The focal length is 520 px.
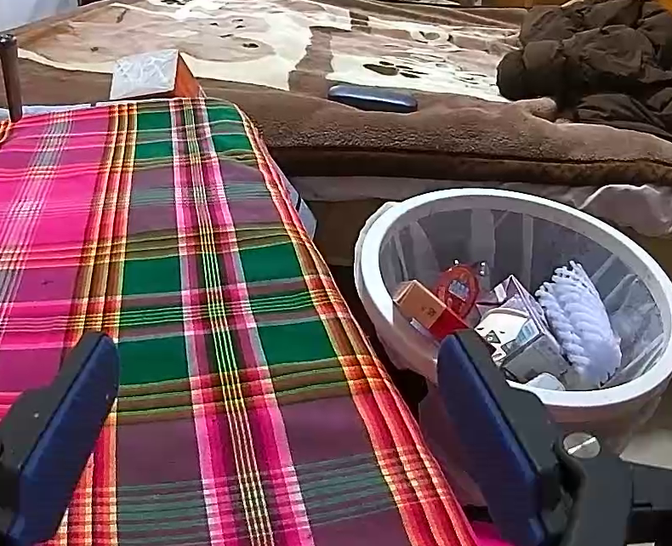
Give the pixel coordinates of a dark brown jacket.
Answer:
(624, 74)

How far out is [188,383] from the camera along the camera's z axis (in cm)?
24.5

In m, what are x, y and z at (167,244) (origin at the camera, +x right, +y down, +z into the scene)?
(-0.111, -0.018, 0.334)

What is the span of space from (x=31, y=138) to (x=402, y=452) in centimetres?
45.3

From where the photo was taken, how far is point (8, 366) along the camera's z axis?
0.232m

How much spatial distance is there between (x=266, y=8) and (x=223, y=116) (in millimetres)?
1118

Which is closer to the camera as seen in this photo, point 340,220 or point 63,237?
point 63,237

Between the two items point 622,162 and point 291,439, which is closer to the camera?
point 291,439

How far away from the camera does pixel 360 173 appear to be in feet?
2.286

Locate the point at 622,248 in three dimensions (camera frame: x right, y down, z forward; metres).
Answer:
(0.233, -0.012, 0.382)

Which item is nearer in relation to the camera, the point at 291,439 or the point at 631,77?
the point at 291,439

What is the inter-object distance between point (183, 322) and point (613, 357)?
27.0 centimetres

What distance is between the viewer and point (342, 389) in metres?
0.251

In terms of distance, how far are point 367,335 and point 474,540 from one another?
0.498 ft

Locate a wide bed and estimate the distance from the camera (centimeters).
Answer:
(440, 141), 69.2 centimeters

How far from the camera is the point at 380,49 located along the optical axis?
1170 millimetres

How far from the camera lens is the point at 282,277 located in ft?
1.052

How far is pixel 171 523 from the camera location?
18.4 centimetres

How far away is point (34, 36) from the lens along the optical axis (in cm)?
90.7
